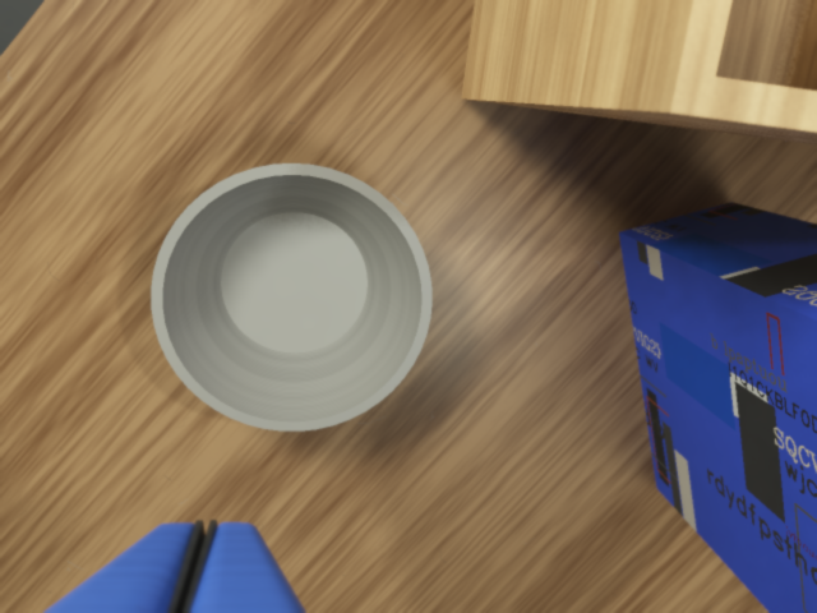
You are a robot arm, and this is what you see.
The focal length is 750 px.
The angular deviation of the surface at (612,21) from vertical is 0°.
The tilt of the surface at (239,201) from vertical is 31°.
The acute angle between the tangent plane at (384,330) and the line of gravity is 32°.
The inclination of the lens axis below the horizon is 72°.
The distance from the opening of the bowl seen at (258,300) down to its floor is 24 mm.
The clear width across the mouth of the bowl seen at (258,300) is 79 mm.
